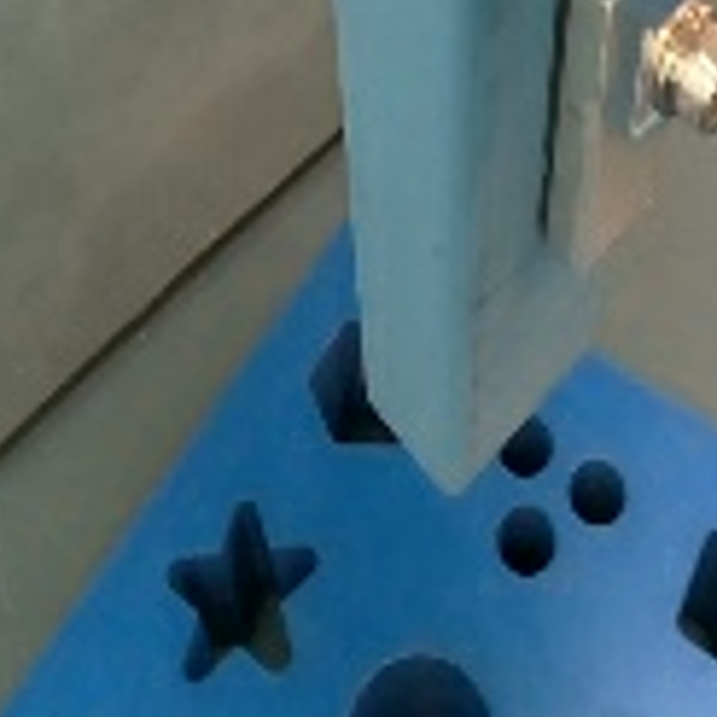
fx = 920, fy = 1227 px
If you measured straight from pixel [300, 539] to pixel [241, 288] with a ruler, what would you get? A rough figure will do. about 14 cm
Tell me the distance between pixel [247, 107] and pixel [247, 8]. A rough figure will do. about 3 cm
Please compare pixel [247, 107] and pixel [300, 539] and say which is nearer to the camera. pixel [300, 539]
How far off is pixel [515, 271] from pixel [96, 288]? A rough figure will do. about 27 cm
whats closer to the camera pixel [515, 271] or pixel [241, 288] pixel [515, 271]
At what distance from the camera does pixel [317, 661] appear? A rough figure will do. about 27 cm
